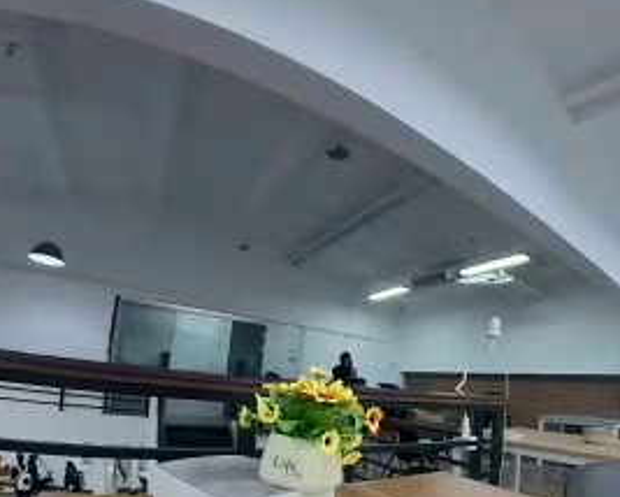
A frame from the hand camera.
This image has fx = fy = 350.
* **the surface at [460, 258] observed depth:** 5.67 metres.
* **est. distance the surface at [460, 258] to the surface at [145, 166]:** 5.00 metres.
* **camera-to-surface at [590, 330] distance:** 3.86 metres.
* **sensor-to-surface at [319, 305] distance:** 7.04 metres.
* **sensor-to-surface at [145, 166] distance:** 5.22 metres.
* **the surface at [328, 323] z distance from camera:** 6.95 metres.
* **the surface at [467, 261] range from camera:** 5.46 metres.
